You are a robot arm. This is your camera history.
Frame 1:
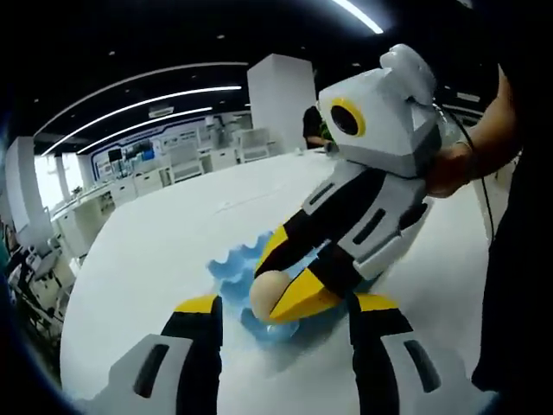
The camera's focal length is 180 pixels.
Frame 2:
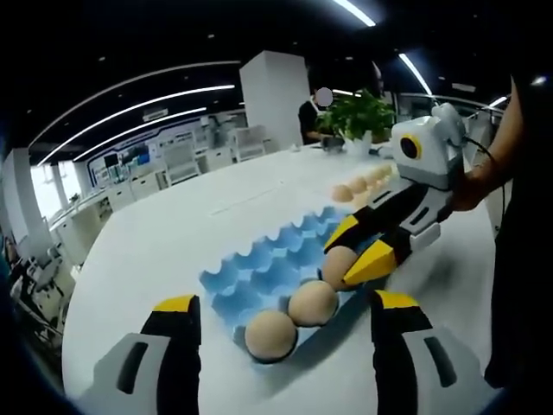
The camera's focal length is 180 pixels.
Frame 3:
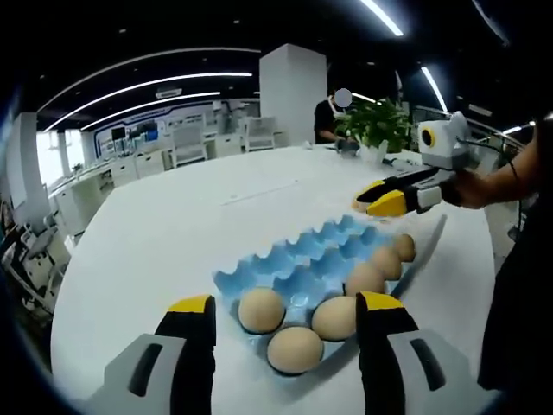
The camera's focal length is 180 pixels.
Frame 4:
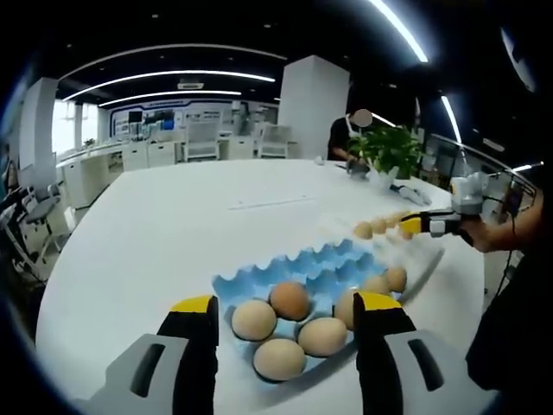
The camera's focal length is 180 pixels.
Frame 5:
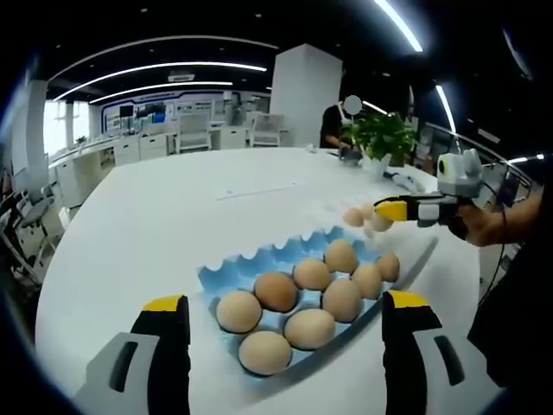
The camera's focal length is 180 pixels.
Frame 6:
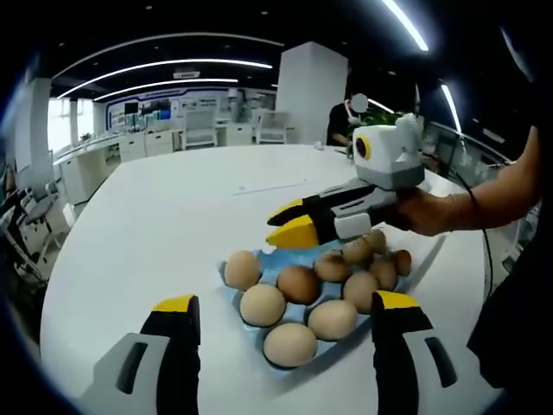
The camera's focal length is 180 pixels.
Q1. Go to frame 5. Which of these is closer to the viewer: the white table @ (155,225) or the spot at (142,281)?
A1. The spot at (142,281)

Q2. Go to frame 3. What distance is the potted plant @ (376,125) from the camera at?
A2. 26.6 in

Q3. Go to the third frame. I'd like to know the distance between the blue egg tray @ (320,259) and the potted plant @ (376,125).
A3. 28.9 in

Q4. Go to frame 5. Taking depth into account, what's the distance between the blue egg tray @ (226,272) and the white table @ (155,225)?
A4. 8.4 in

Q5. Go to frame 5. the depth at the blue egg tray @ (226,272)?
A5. 8.1 in

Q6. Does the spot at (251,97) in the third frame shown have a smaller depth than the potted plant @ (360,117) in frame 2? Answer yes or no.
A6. No

